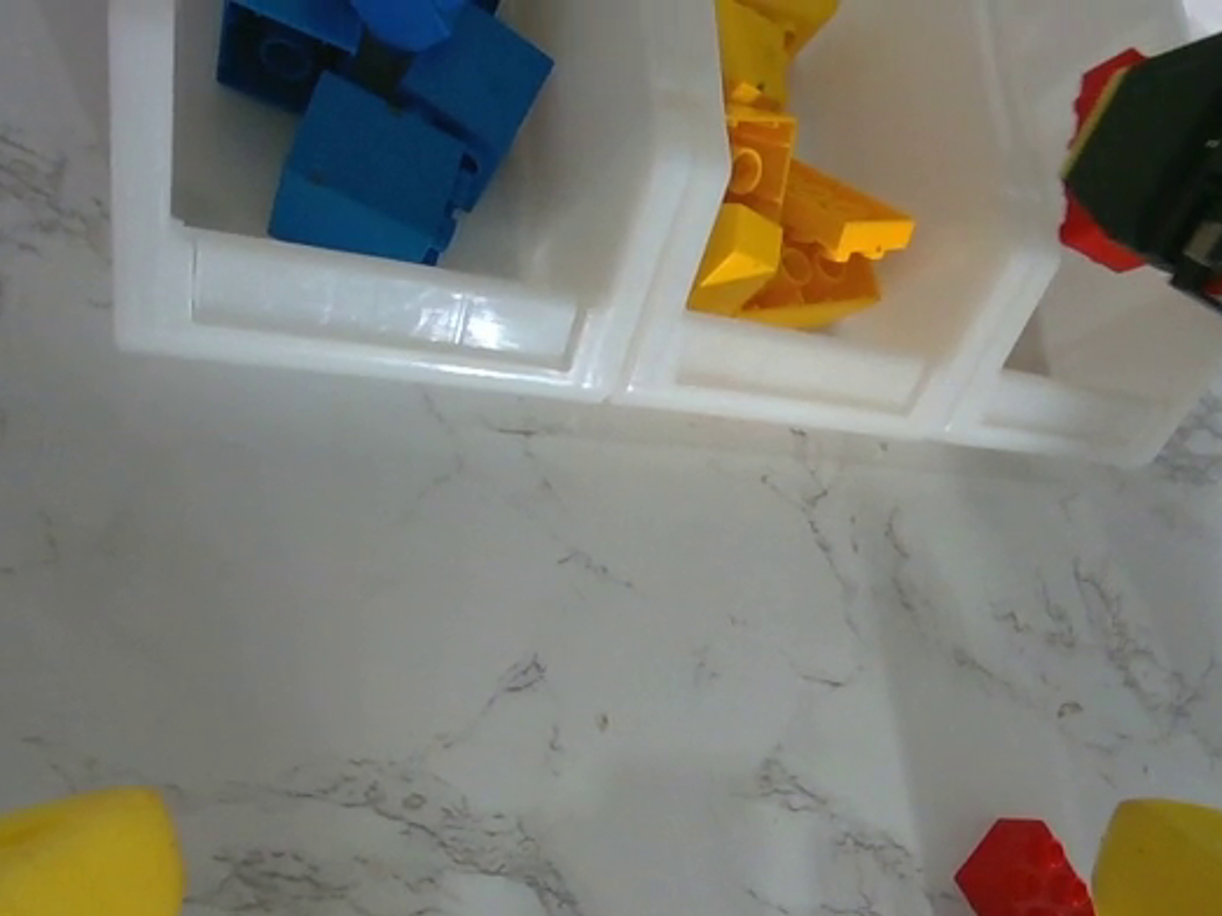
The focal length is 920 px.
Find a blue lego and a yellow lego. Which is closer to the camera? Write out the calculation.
Blue lego: at (368, 185), depth ≈ 22.6 cm
Yellow lego: at (825, 211), depth ≈ 28.4 cm
Compare the depths: 22.6 < 28.4
Closer to the camera: blue lego
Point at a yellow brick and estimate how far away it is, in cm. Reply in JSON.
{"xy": [753, 45], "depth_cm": 30.0}
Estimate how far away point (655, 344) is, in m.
0.245
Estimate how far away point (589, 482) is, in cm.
27.7
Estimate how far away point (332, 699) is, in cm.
22.8
